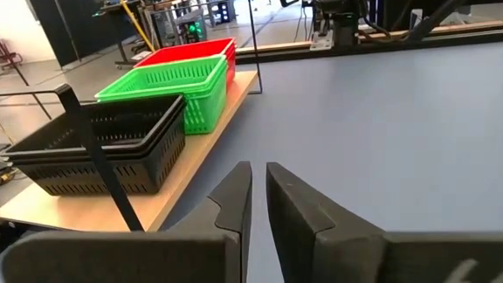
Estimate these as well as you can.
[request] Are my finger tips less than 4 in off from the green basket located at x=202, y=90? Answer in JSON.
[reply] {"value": false}
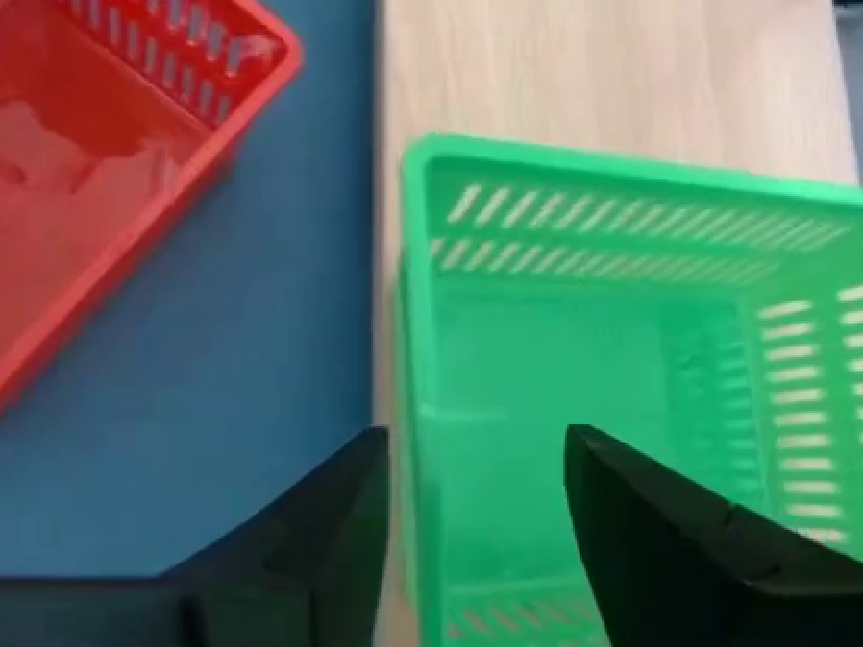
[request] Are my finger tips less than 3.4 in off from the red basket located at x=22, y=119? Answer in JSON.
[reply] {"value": false}
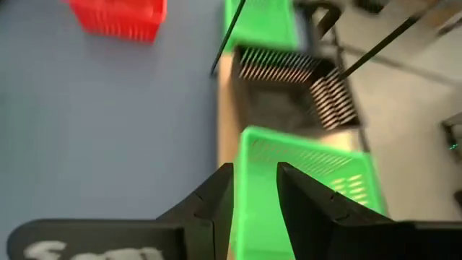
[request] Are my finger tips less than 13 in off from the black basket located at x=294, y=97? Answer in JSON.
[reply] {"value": true}
